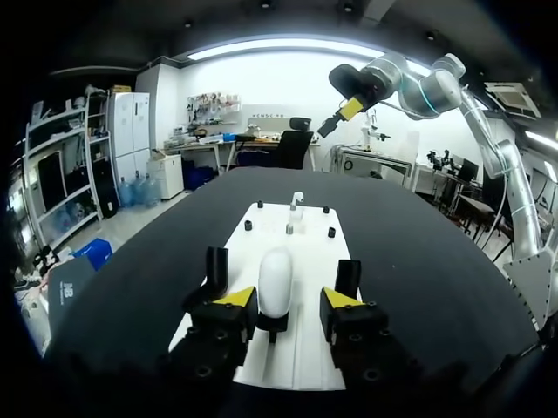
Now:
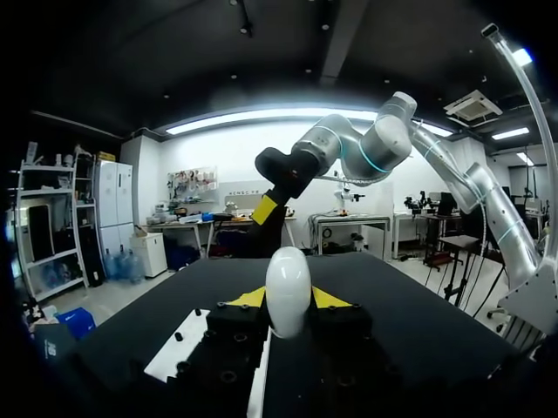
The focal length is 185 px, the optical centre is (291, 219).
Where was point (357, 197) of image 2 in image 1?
[383, 137]
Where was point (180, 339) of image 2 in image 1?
[249, 228]
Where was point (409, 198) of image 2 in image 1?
[432, 153]
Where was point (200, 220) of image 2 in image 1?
[222, 140]
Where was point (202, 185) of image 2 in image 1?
[225, 107]
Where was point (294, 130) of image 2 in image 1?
[328, 61]
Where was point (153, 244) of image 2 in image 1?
[171, 165]
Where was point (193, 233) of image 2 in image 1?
[212, 154]
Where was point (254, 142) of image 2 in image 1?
[283, 68]
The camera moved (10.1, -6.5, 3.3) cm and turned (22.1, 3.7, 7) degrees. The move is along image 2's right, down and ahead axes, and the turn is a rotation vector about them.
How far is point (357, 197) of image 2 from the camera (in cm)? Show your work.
Same point in image 1: (383, 137)
Lens distortion: too large to triangulate
Depth by eye: about 256.4 cm
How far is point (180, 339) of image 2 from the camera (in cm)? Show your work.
Same point in image 1: (249, 228)
Lens distortion: too large to triangulate
Depth by eye: about 19.7 cm
